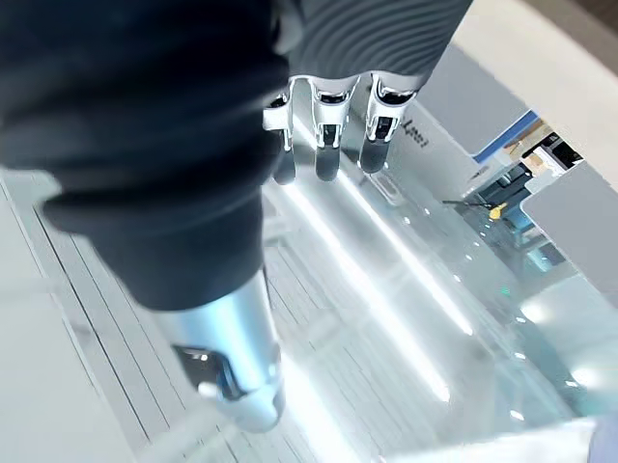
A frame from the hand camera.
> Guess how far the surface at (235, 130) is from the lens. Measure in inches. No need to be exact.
Estimated at 2 in.
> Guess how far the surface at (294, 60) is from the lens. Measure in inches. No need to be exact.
Estimated at 3 in.
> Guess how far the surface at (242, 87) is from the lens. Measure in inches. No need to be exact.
Estimated at 2 in.
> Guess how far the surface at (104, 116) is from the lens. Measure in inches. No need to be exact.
Estimated at 2 in.
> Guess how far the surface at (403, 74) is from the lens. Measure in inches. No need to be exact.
Estimated at 3 in.
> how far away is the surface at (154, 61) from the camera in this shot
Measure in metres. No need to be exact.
0.04 m or so.
